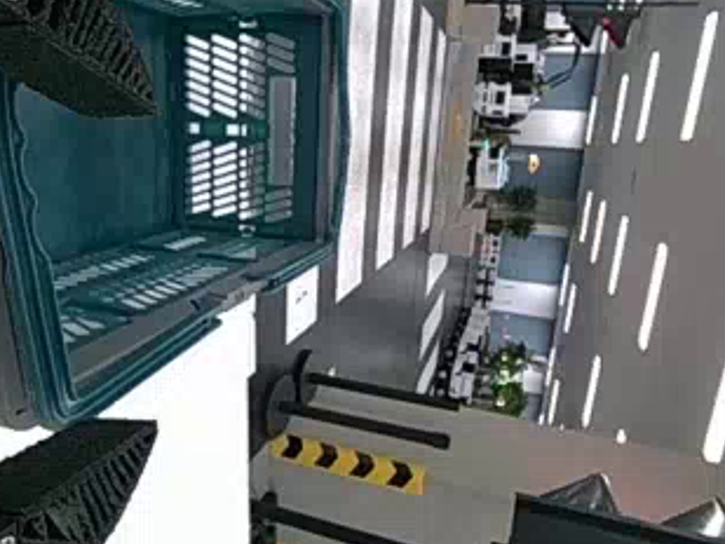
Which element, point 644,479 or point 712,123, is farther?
point 712,123

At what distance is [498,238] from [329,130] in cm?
1405.7

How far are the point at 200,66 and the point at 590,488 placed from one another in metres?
1.815

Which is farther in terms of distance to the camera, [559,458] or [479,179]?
[479,179]

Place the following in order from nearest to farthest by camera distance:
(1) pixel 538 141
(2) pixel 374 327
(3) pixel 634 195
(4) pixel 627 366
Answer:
(2) pixel 374 327 → (4) pixel 627 366 → (3) pixel 634 195 → (1) pixel 538 141

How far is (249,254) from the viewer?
15.58 inches

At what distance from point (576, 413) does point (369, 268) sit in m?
7.102

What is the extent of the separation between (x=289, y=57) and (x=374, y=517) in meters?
2.544

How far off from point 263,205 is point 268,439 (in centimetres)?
232.6

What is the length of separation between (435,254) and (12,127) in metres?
7.056

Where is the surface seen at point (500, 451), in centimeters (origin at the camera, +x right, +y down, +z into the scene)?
(73.0, 95.0, 270.7)

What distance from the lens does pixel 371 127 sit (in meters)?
3.553

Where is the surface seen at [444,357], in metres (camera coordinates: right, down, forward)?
(1.549, 1.624, 9.702)

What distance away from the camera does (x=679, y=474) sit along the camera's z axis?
8.556ft

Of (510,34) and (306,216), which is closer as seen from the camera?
(306,216)

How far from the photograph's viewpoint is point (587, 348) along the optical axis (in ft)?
30.383

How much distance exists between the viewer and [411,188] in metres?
5.095

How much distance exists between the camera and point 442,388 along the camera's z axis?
9.094m

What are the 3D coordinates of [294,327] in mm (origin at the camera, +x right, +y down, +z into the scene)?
(-367, 297, 2736)

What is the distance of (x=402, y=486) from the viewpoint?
241.5 centimetres

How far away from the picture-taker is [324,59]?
0.396 meters

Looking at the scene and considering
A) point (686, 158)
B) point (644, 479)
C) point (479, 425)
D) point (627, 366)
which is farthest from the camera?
point (627, 366)

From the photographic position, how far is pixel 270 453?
261.8 cm
